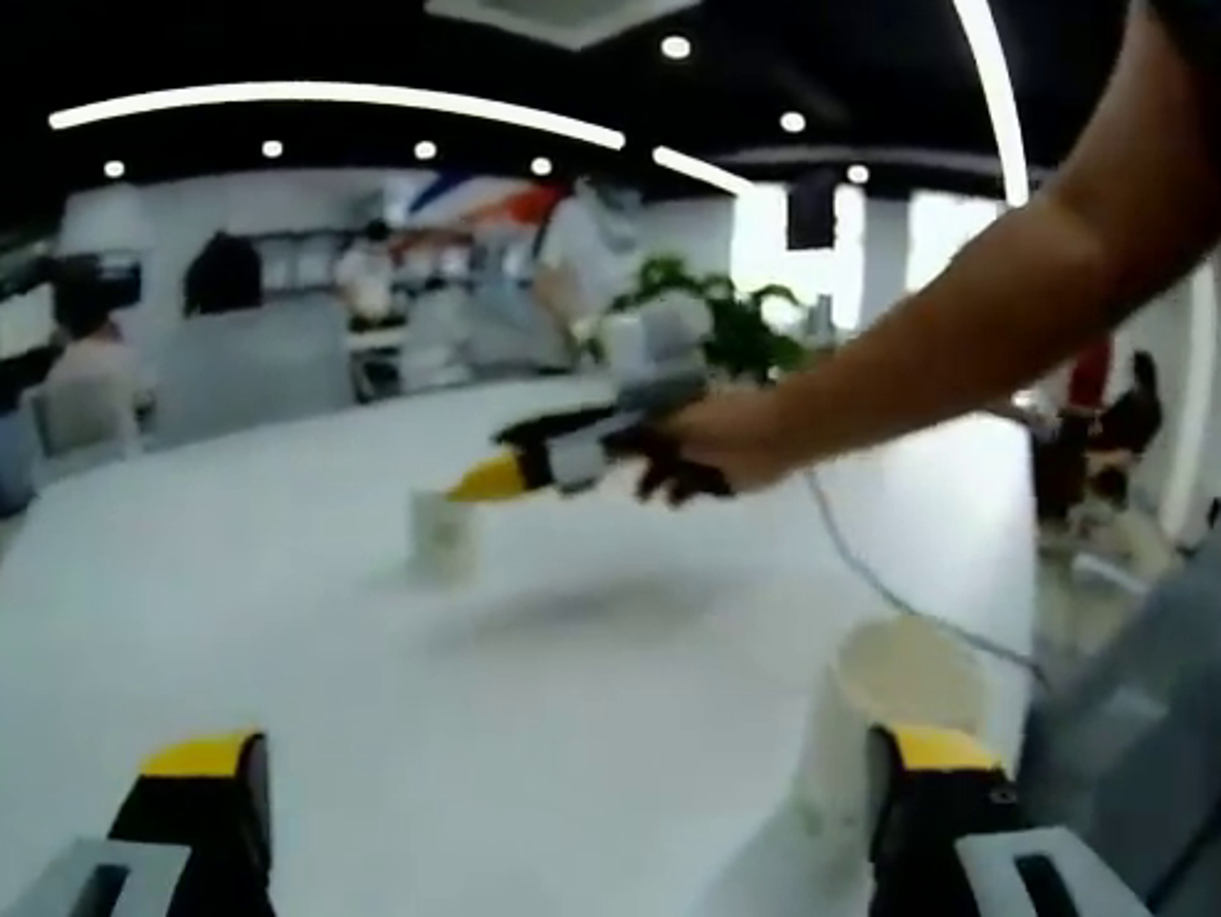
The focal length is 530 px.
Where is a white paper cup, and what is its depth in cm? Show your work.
Location: (443, 552)
Edges: (411, 537), (475, 537)
Size in the image = 475 − 411 = 64 px
Real size ≈ 5.3 cm
Distance = focal length × real size ÷ size in the image = 530 × 5.3 ÷ 64 = 43.9 cm
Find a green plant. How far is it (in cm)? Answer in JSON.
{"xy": [745, 347], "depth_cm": 74.3}
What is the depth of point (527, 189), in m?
5.242
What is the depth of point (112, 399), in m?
1.133
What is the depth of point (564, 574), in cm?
45.1
